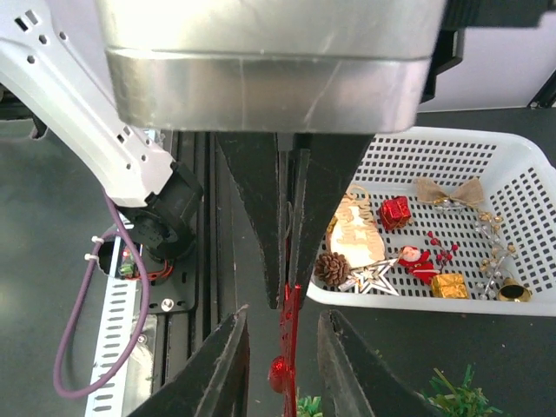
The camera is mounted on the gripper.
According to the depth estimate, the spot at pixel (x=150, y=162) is 34.1 cm from the camera.
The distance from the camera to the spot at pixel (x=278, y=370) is 14.0 cm.
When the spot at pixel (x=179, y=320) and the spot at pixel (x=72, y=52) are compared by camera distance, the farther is the spot at pixel (x=179, y=320).
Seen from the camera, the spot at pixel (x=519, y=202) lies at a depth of 47.8 cm.
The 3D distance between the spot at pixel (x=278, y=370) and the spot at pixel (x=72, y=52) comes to 28.3 cm.
